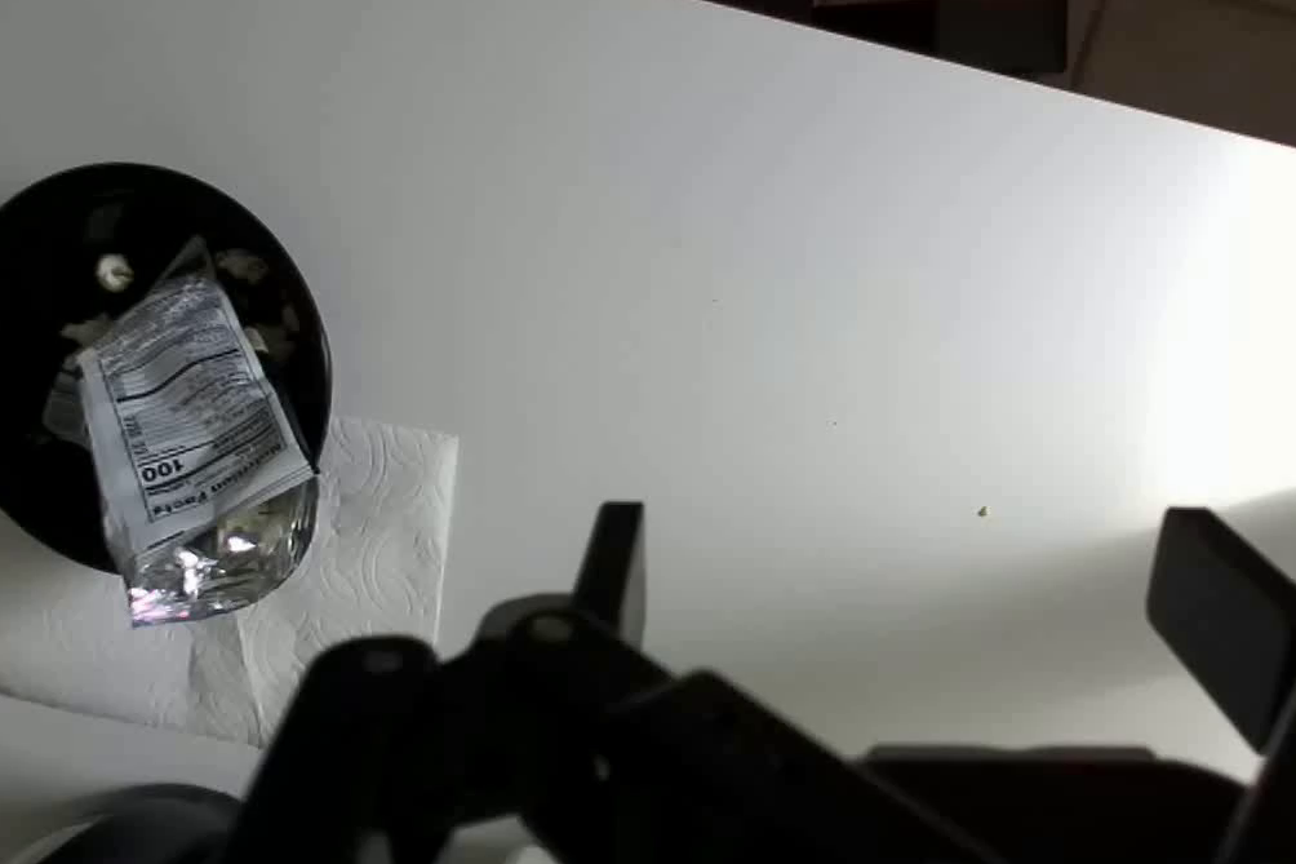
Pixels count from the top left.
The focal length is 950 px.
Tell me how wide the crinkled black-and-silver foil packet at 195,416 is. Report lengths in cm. About 8.4 cm.
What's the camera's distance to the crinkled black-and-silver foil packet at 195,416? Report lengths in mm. About 416 mm.
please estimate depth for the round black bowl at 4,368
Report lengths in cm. About 45.4 cm.
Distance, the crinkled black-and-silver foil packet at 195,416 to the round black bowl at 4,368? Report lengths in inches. About 4.8 in.
